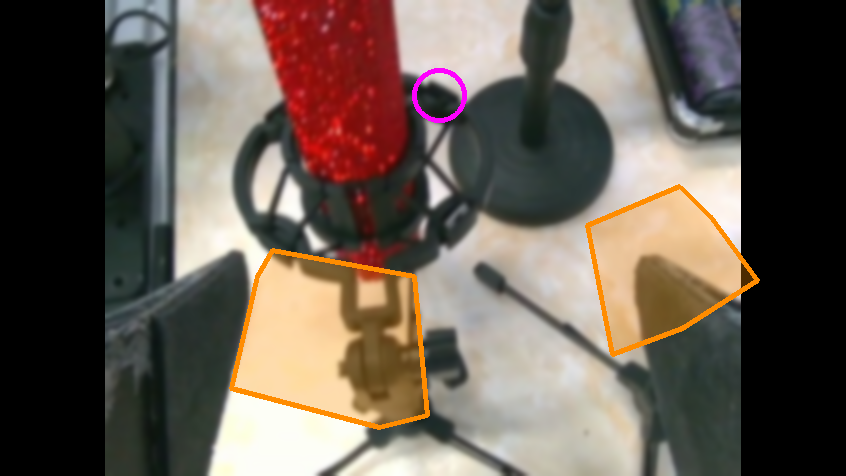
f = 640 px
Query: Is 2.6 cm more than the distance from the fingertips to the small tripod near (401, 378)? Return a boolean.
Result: false
